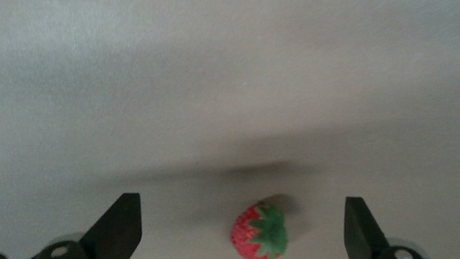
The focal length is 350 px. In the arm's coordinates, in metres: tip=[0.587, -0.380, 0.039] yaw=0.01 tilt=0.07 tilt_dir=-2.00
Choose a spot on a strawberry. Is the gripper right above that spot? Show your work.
Strawberry: at (259, 237)
Going straight down, the gripper lands at: (249, 177)
Offset right in the picture ≈ 0.005 m
Offset up in the picture ≈ -0.027 m
Picture right, in the arm's axes = (cos(yaw), sin(yaw)) = (cos(0.01), sin(0.01)) = (1.000, 0.010)
Picture up, in the arm's axes = (-sin(yaw), cos(yaw)) = (-0.010, 1.000)
Move = offset right × picture right + offset up × picture up = 0.005 × (1.000, 0.010) + (-0.027) × (-0.010, 1.000) = (0.005, -0.027) m
New position = tip + move = (0.587, -0.380) + (0.005, -0.027) = (0.592, -0.407) m
Length of the move = √(0.005² + (-0.027)²) = 0.027 m
Lined up (within 0.02 m)? 0.027 ≥ 0.02, so no
